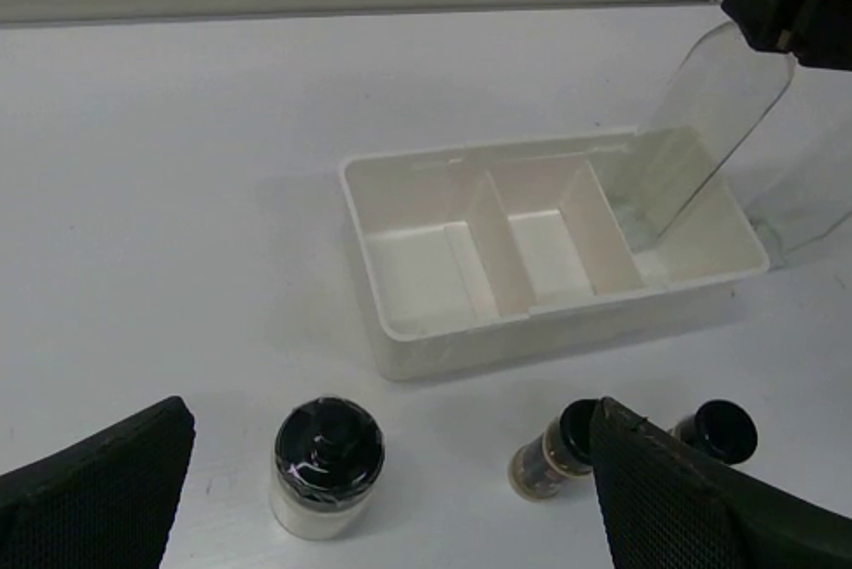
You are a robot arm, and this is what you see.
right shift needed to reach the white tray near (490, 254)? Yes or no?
yes

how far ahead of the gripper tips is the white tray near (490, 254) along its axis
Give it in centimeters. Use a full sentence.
Ignoring sideways offset, the white tray near (490, 254) is ahead of the fingertips along the approach axis by 30.7 cm.

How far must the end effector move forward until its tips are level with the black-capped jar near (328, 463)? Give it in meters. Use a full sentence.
To be level with the black-capped jar near (328, 463), the gripper must still advance 0.087 m.

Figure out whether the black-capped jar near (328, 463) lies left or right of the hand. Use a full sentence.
With the gripper as reference, the black-capped jar near (328, 463) sits to the left.

